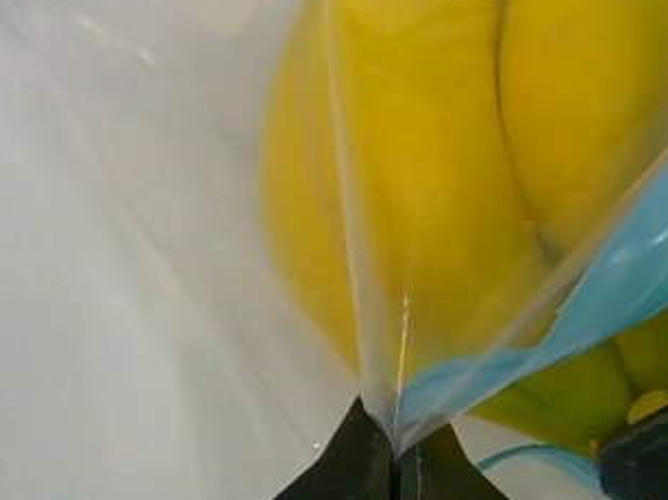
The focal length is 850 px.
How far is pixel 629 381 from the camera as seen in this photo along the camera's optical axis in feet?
0.54

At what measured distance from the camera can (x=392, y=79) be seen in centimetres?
15.7

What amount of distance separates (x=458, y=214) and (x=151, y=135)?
0.13m

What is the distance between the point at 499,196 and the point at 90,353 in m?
0.13

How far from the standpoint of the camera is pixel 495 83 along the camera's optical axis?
158 mm

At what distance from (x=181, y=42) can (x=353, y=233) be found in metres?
0.14

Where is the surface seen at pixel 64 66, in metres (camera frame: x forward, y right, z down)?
(0.263, -0.080, -0.054)

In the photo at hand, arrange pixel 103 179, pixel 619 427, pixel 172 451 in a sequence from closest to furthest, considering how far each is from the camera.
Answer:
pixel 619 427 → pixel 172 451 → pixel 103 179

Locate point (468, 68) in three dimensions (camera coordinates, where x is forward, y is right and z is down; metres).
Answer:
(0.158, 0.025, -0.033)

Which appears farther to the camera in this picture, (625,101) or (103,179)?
(103,179)

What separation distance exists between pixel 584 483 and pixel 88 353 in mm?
137

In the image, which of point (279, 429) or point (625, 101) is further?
point (279, 429)

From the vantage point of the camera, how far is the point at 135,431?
224 millimetres

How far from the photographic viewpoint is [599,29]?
0.15 m

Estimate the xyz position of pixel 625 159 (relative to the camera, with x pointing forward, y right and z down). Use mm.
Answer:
(149, 52, -16)

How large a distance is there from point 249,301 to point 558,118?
0.11 metres

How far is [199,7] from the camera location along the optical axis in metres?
0.27

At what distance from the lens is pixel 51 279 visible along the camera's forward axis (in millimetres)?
239

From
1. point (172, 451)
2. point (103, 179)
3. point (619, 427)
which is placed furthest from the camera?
point (103, 179)

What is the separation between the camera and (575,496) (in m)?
0.22

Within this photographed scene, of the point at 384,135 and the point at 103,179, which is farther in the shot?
the point at 103,179

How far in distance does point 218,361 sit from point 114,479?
4.0cm

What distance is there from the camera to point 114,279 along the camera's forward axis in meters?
0.24
